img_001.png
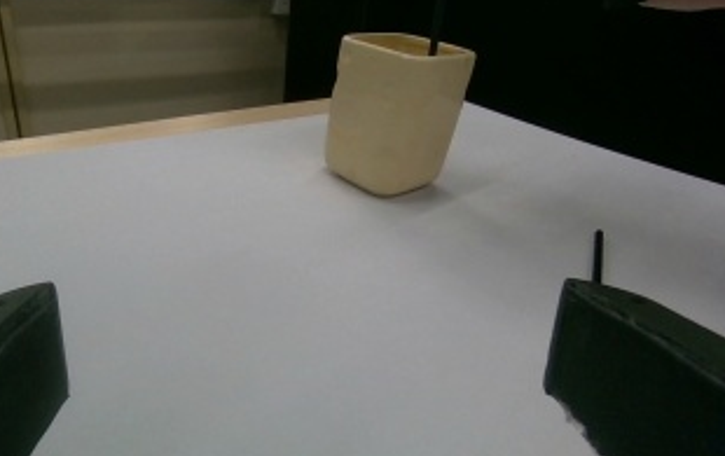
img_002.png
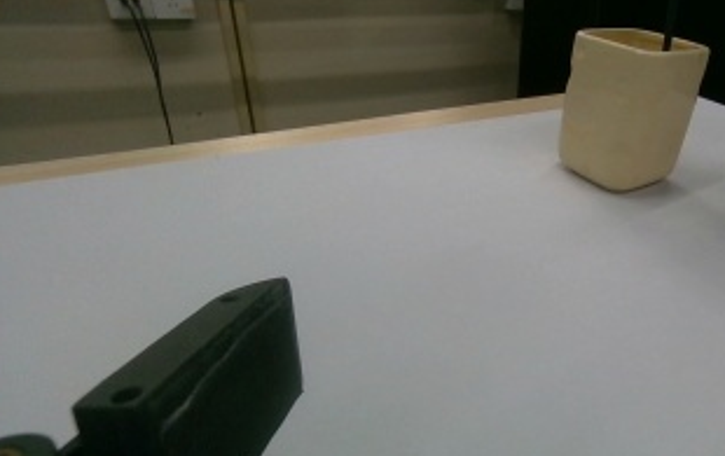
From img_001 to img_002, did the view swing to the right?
no

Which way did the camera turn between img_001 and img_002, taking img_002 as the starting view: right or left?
right

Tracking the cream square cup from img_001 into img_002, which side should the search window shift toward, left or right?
right

